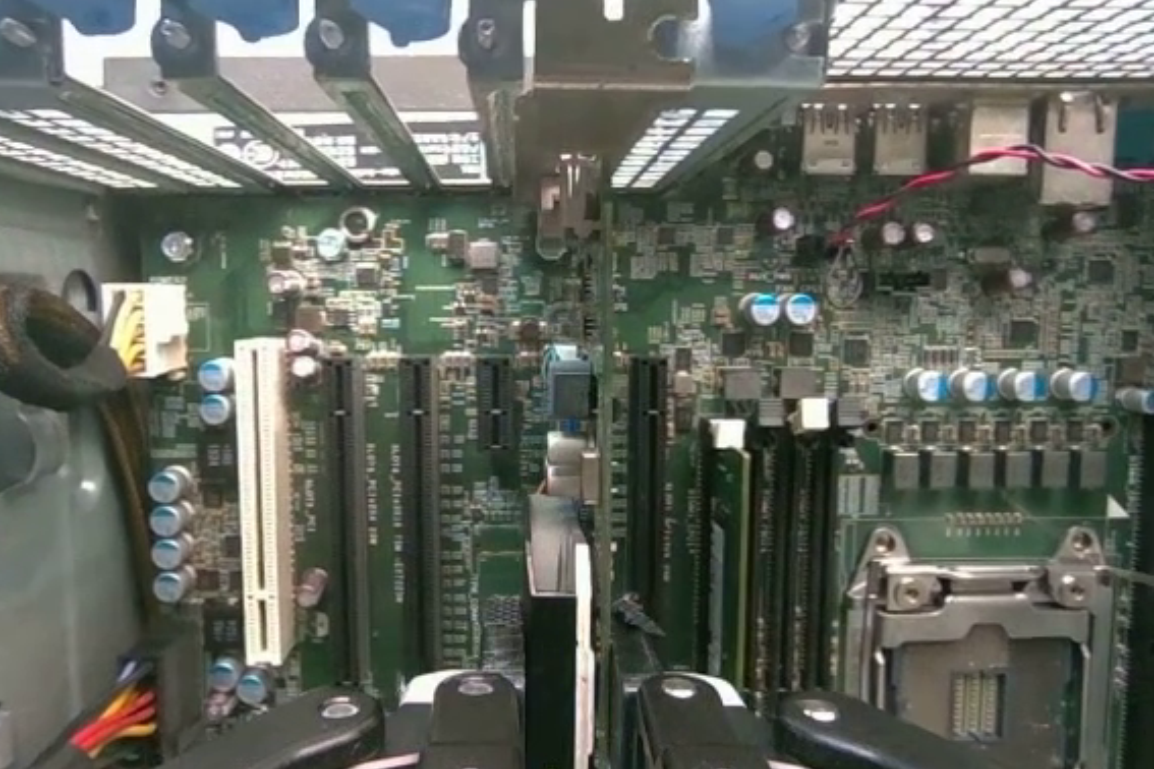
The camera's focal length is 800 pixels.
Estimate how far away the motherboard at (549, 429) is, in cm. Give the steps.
Physical size ~ 27.3 cm
Edges: (153, 393), (1136, 483)
Size in the image = sqrt((1136 - 153)**2 + (483 - 393)**2) = 987 px
Distance = focal length * physical size / size in the image = 800 * 27.3 / 987 = 22.1 cm
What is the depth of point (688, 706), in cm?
10.1
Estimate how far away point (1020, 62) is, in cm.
16.4
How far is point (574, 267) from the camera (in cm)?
21.5
